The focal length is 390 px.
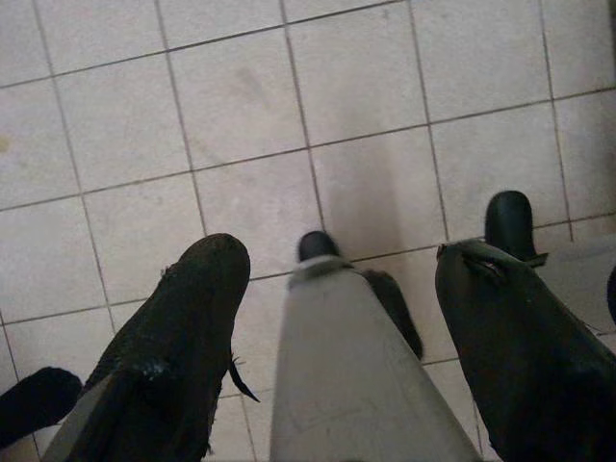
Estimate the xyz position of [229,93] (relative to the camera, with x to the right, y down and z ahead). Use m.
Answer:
(-0.131, -0.219, 0.631)

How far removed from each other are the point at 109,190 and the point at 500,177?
25.23 inches

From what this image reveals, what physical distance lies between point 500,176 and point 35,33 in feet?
2.578

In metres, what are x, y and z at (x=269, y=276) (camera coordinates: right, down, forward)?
(-0.068, 0.078, 0.655)

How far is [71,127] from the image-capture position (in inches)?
25.65

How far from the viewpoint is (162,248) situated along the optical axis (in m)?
0.662

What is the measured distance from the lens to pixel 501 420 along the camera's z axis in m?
0.072

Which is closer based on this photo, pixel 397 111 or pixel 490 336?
pixel 490 336

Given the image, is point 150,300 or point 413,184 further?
point 413,184

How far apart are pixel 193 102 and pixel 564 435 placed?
664 millimetres

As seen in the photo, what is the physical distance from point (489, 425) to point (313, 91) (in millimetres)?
606

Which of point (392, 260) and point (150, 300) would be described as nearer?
point (150, 300)

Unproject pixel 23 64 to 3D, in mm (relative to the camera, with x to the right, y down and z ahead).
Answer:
(-473, -274, 643)

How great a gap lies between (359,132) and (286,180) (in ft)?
0.459

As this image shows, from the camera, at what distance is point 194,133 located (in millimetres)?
640

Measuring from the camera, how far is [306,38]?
61.6cm

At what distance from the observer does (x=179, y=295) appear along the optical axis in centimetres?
7.1

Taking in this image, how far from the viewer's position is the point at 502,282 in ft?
0.240

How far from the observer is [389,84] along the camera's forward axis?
61.6cm

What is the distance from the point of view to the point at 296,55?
0.620m
